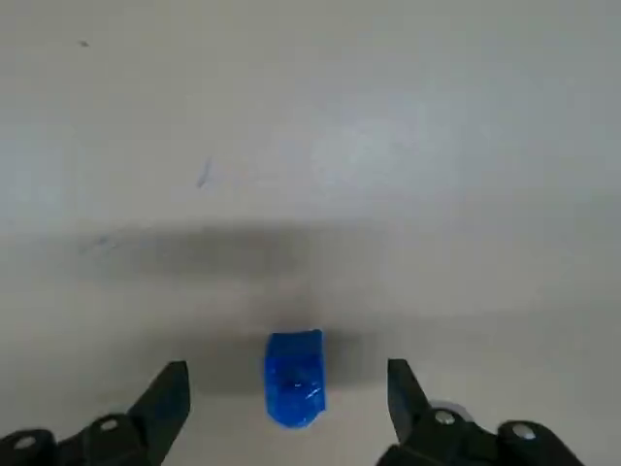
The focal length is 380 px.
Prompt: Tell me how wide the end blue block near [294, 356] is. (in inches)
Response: Looks like 1.2 in.

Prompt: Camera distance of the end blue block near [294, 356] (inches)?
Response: The depth is 7.5 in.

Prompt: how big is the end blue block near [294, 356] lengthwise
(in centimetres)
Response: 5.2 cm or so.

